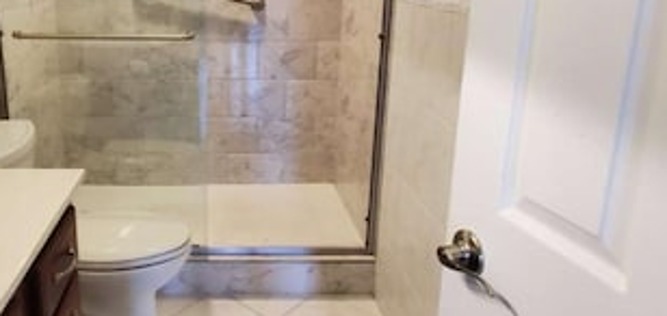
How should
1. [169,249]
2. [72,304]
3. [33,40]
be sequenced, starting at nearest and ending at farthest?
[72,304]
[169,249]
[33,40]

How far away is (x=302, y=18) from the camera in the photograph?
274 centimetres

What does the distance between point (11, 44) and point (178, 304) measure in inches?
48.9

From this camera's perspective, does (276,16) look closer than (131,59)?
No

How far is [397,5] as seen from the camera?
183cm

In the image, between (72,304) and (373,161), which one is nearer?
(72,304)

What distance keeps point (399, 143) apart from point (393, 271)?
1.53ft

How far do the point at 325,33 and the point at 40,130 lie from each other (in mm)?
1528

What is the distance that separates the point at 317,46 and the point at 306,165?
0.68 m

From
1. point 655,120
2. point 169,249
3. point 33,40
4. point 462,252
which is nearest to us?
point 655,120

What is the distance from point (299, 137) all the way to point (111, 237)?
5.04 ft

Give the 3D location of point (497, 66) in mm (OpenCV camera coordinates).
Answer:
(206, -127, 751)

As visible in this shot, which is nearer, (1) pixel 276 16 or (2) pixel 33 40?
(2) pixel 33 40

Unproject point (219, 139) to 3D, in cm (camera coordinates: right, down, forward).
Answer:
(-65, -11, 287)

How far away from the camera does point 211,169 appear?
2.91 meters

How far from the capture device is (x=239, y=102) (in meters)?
2.83

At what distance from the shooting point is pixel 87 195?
2.11m

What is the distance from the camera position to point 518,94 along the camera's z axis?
72 cm

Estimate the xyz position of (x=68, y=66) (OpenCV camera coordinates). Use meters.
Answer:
(-1.20, -0.41, 2.13)

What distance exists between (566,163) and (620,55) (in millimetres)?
137

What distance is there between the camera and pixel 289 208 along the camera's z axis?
272 centimetres

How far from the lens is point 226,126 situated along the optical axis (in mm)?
2856

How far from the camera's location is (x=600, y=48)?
1.97ft
